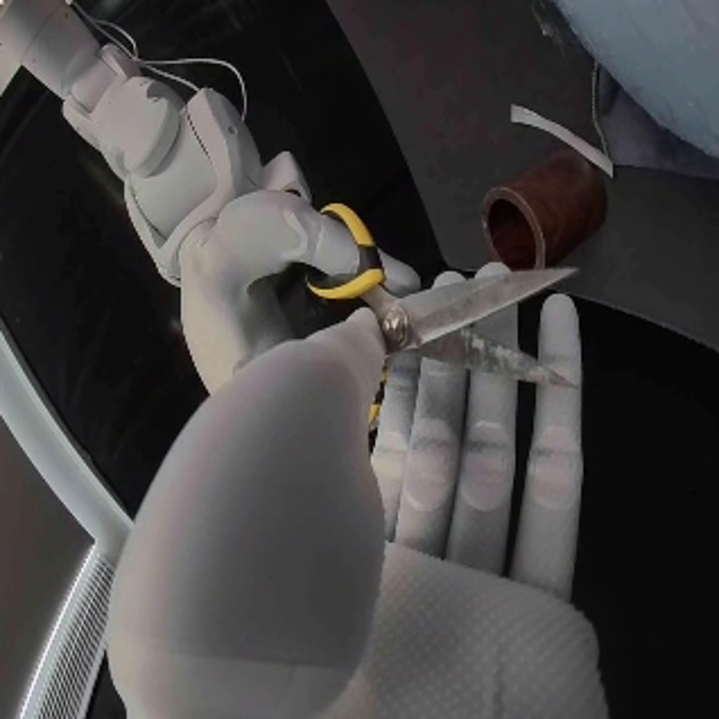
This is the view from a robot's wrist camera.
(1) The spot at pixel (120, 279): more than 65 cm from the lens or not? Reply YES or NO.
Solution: YES.
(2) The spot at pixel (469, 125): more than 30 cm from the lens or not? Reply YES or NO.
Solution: YES.
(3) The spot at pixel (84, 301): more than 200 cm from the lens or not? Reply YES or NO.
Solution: NO.
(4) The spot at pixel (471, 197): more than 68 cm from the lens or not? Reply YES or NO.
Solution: NO.
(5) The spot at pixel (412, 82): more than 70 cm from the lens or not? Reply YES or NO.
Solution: NO.
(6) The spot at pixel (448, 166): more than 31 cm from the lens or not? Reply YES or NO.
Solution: YES.
